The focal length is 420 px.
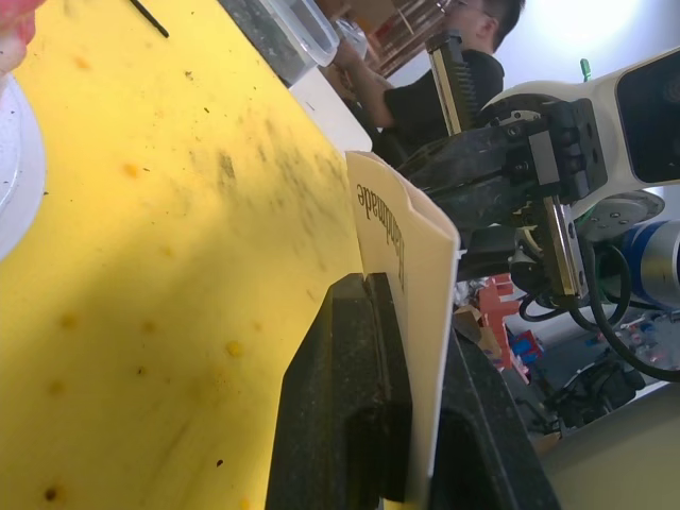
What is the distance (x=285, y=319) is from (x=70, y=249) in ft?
0.314

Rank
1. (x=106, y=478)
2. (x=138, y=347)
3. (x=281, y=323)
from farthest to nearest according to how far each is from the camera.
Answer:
(x=281, y=323), (x=138, y=347), (x=106, y=478)

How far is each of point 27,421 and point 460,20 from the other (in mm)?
1227

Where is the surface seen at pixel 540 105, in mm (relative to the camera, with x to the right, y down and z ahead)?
(80, -62, 168)

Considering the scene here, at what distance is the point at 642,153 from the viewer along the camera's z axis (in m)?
0.152

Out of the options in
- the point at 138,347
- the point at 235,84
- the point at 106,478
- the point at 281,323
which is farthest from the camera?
the point at 235,84

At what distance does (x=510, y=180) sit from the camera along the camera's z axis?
150mm

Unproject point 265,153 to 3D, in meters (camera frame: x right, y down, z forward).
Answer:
(-0.049, -0.067, 0.267)

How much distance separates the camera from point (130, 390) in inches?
4.61

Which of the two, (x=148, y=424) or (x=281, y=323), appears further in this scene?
(x=281, y=323)

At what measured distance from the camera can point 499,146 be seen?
0.486ft

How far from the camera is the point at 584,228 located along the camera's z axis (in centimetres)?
28.4

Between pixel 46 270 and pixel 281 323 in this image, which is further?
pixel 281 323

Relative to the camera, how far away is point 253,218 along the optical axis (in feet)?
0.715

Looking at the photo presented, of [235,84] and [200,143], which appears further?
[235,84]

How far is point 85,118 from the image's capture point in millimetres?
157

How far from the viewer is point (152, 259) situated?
5.85 inches

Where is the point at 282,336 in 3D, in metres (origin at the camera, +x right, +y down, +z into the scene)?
(-0.027, 0.035, 0.187)

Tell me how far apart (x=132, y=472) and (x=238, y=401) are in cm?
4.5

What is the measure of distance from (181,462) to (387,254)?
9.0cm

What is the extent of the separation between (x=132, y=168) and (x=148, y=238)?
0.108ft

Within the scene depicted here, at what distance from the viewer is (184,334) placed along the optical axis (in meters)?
0.143

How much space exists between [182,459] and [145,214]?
88 mm
